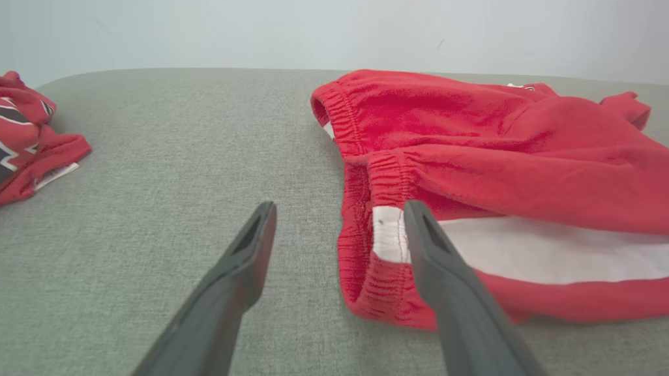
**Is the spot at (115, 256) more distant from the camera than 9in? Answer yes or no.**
No

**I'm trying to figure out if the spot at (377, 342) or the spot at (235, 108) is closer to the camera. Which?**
The spot at (377, 342)

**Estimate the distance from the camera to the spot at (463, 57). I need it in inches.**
24.5in

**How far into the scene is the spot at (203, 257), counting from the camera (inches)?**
7.1in

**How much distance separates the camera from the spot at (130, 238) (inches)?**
7.4in

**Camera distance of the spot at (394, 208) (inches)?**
5.7in

